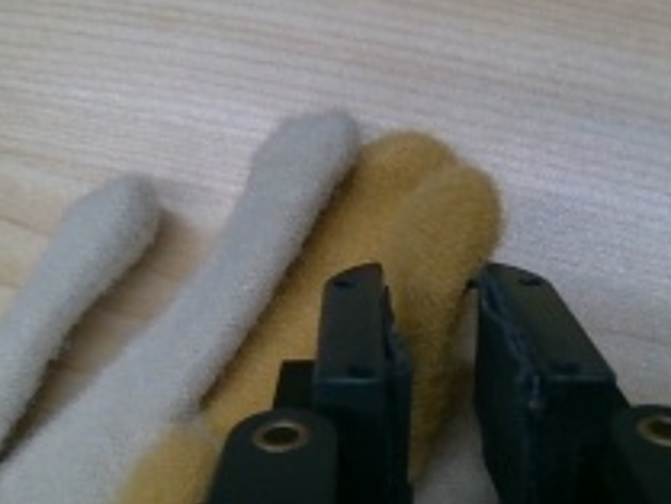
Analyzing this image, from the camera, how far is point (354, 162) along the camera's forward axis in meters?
0.129

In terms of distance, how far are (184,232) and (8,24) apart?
0.073 m

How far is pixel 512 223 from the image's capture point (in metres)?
0.132

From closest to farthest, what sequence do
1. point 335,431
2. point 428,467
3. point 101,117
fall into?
point 335,431, point 428,467, point 101,117

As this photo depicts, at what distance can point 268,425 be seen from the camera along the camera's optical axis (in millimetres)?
70

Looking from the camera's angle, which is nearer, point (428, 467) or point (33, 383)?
point (428, 467)

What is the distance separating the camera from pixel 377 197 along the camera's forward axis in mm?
123

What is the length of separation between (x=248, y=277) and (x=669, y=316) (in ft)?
0.245

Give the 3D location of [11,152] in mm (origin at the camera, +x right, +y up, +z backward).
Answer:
(-71, 22, -157)

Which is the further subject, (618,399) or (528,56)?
(528,56)

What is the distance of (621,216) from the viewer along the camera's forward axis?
12.9 cm

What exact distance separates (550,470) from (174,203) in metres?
0.099

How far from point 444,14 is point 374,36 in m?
0.016

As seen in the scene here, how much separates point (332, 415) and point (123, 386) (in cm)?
6.7

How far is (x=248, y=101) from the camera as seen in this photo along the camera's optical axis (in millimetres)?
151

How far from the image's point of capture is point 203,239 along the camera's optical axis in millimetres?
143

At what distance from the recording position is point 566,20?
144mm

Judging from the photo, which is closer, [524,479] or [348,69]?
[524,479]

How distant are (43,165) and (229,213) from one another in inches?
1.78

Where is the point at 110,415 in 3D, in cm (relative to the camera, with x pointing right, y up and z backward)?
(-3.6, -2.6, -11.3)

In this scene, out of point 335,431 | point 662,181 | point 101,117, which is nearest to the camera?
point 335,431

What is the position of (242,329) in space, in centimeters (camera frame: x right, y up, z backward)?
(-1.5, -1.2, -11.2)

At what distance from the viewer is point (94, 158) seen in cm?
15.3
